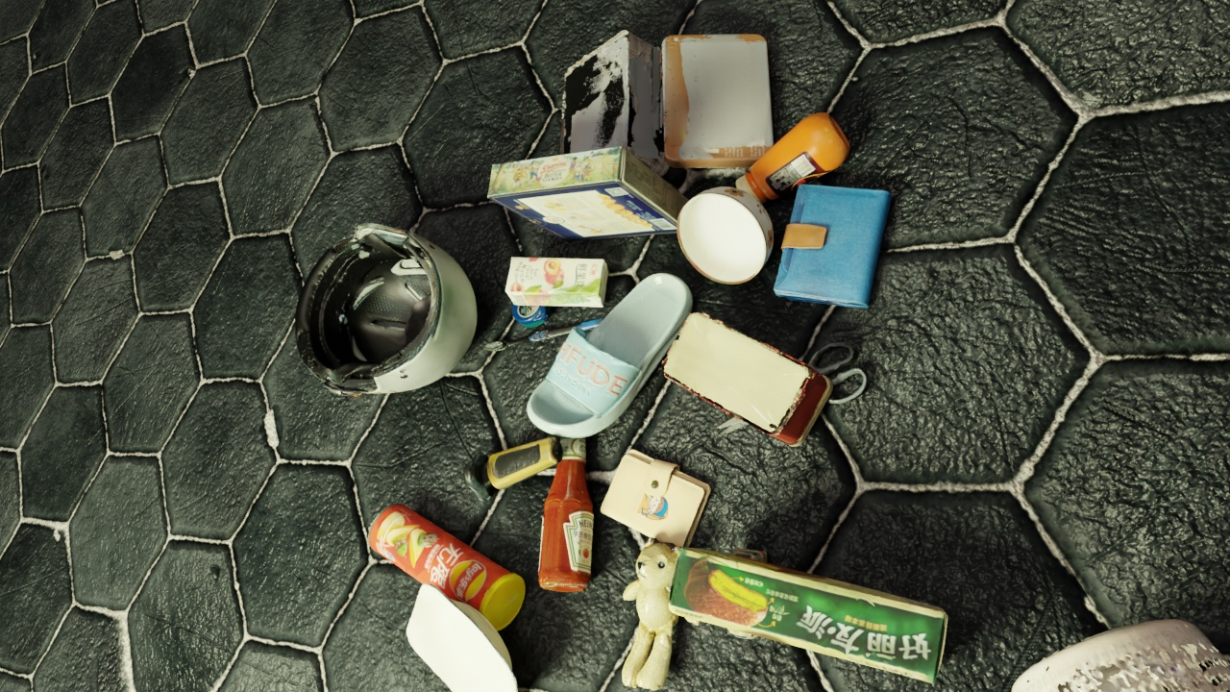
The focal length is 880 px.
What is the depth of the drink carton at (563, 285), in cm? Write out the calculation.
Edge pixels: (506, 280), (606, 283)
Physical size across the view ≈ 12.6 cm
Size in the image = sqrt((606 - 506)^2 + (283 - 280)^2) = 100 px
Depth = focal length * physical size / size in the image = 880 * 12.6 / 100 = 110.9 cm
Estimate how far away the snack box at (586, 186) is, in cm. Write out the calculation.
Edge pixels: (492, 200), (675, 188)
Physical size across the view ≈ 22.0 cm
Size in the image = sqrt((675 - 492)^2 + (200 - 188)^2) = 183 px
Depth = focal length * physical size / size in the image = 880 * 22.0 / 183 = 105.8 cm
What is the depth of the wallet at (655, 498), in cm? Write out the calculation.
Edge pixels: (611, 479), (701, 516)
Physical size across the view ≈ 10.9 cm
Size in the image = sqrt((701 - 611)^2 + (516 - 479)^2) = 97 px
Depth = focal length * physical size / size in the image = 880 * 10.9 / 97 = 98.9 cm
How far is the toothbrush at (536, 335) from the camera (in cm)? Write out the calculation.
Edge pixels: (484, 348), (599, 324)
Physical size across the view ≈ 15.2 cm
Size in the image = sqrt((599 - 484)^2 + (348 - 324)^2) = 117 px
Depth = focal length * physical size / size in the image = 880 * 15.2 / 117 = 114.3 cm
